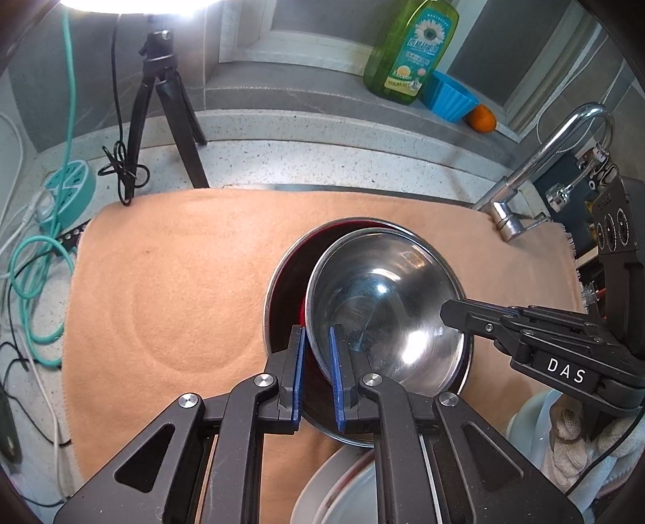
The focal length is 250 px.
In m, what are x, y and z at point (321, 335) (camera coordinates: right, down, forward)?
(0.002, 0.037, 0.133)

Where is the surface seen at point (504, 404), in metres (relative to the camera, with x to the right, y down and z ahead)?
(0.229, 0.168, 0.206)

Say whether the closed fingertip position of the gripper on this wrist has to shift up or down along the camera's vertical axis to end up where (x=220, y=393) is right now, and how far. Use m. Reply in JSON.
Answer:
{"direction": "down", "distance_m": 0.060}

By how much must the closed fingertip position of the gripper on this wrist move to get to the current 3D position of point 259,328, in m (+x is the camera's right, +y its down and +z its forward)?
(-0.046, 0.013, 0.057)

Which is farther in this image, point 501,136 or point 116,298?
point 501,136

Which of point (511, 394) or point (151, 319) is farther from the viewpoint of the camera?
point (511, 394)

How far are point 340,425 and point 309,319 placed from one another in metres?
0.06

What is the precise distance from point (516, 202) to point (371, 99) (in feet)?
1.52

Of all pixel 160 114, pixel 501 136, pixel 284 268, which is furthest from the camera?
pixel 501 136

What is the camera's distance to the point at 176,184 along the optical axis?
0.872 feet

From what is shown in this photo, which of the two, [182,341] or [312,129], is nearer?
[182,341]

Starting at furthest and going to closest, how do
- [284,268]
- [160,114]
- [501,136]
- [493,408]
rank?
[501,136]
[160,114]
[493,408]
[284,268]

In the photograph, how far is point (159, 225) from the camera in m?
0.20

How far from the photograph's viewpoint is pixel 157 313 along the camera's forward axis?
17.0cm

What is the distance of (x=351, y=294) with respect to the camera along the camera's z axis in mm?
159

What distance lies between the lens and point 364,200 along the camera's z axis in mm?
271

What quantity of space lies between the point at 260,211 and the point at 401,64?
29.5cm

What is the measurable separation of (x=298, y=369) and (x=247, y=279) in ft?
0.42

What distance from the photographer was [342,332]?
0.11 metres

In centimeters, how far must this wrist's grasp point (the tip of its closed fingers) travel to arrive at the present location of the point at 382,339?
5.8

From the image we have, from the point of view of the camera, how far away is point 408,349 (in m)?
0.16

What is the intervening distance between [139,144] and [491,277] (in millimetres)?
448

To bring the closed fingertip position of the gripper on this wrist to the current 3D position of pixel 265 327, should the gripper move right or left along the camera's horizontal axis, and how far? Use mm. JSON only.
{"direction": "left", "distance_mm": 26}

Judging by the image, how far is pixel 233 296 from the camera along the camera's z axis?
19.2 cm

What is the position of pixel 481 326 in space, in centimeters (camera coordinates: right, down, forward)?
(9.5, 3.4, 12.0)

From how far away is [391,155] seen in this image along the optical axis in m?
0.39

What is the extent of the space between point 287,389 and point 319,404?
2.17 inches
